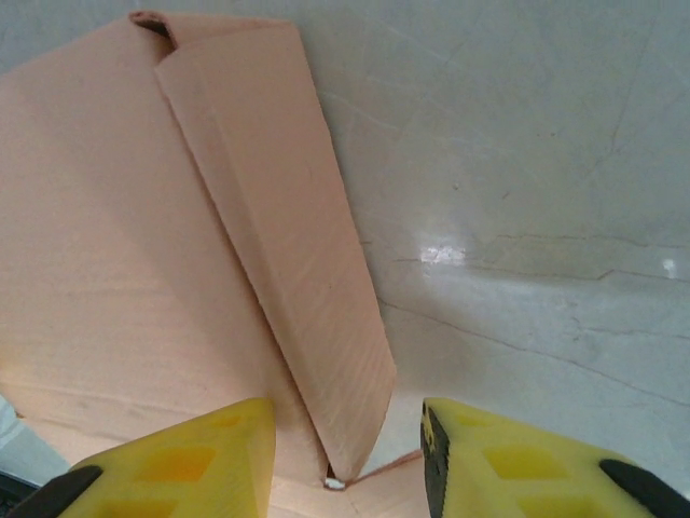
Operator: depth check: the spot at x=583, y=365 vs the spot at x=211, y=200, which is farther
Robot: The spot at x=583, y=365 is the more distant one.
Operator: Depth comparison between the spot at x=648, y=356 and the spot at x=454, y=435: which is farther?
Robot: The spot at x=648, y=356.
Operator: What is the distance between the camera and the spot at x=608, y=311?
Robot: Close to 101 mm.
Operator: depth of the spot at x=195, y=103
Robot: Approximately 64 mm.
Operator: Less than 170 mm between the lens and the spot at x=444, y=403?
Robot: yes
